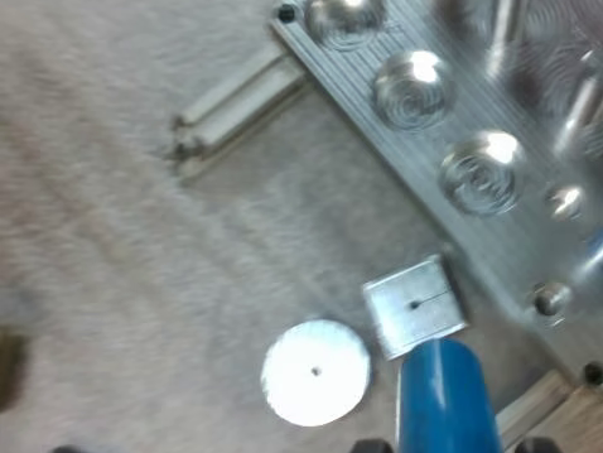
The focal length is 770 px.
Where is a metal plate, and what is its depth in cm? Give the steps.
Position in the image: (413, 305)
Opposite edges: (374, 323), (451, 291)
Size in pixels = sqrt((451 - 374)**2 + (323 - 291)**2) = 83 px
Physical size ~ 4.1 cm
Depth = focal length * physical size / size in pixels = 770 * 4.1 / 83 = 38.0 cm
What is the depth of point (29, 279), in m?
0.410
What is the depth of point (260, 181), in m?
0.417
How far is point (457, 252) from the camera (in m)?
0.353
